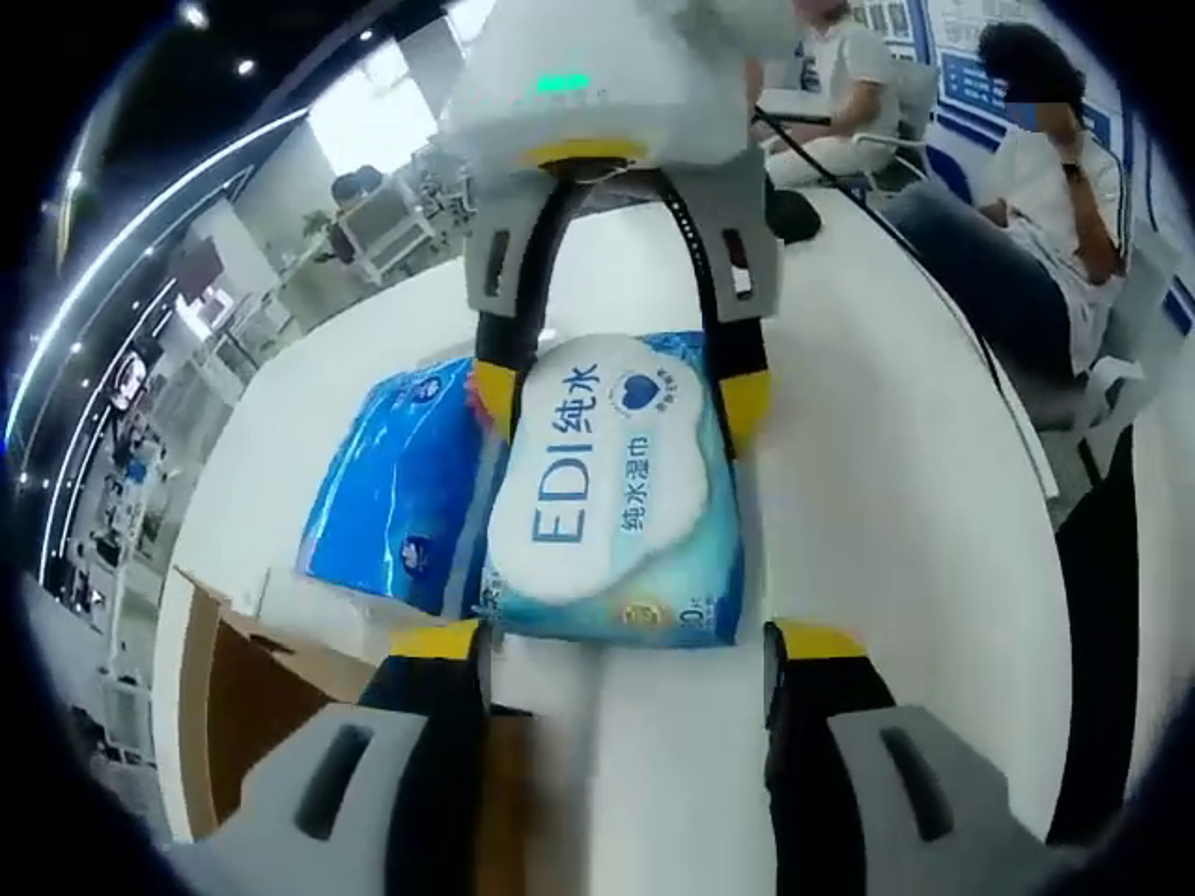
Does the width of the soft wet-wipe pack at column 617, row 546 exceed 0.17 meters? Write 1 for yes and 0 for no. 0
Depth estimate for the soft wet-wipe pack at column 617, row 546, please. 0.117 meters
